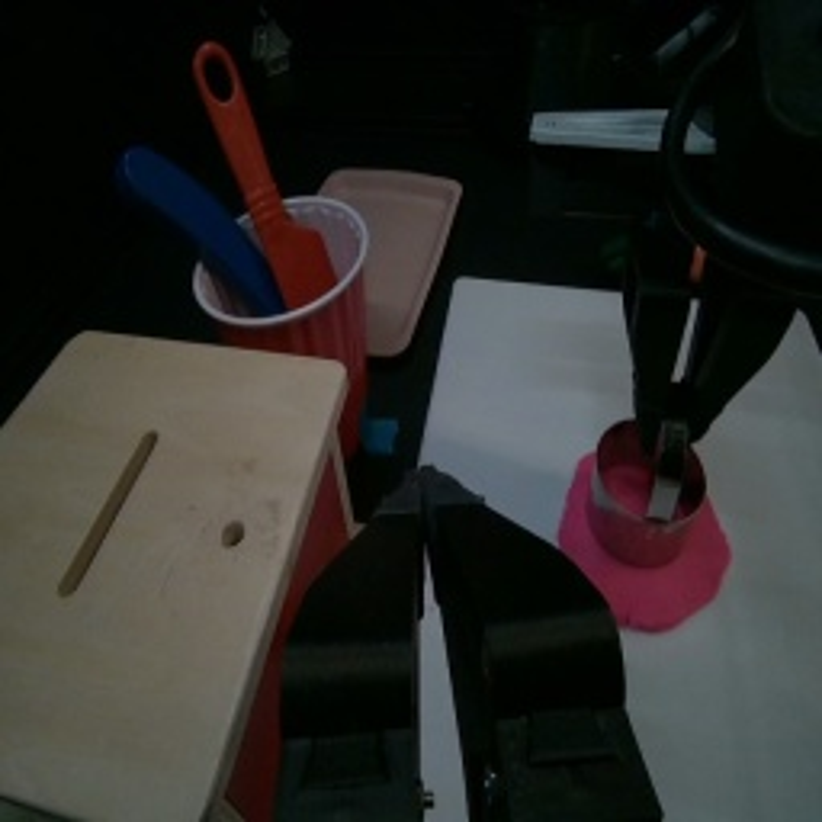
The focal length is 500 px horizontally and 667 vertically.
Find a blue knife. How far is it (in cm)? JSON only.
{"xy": [178, 210], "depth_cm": 25.7}
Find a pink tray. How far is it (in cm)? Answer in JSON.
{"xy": [402, 242], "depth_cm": 45.4}
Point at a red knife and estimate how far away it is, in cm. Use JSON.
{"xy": [232, 133], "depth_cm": 27.5}
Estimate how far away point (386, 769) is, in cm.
6.8
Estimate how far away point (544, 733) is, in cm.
7.0
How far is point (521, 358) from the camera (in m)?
0.36
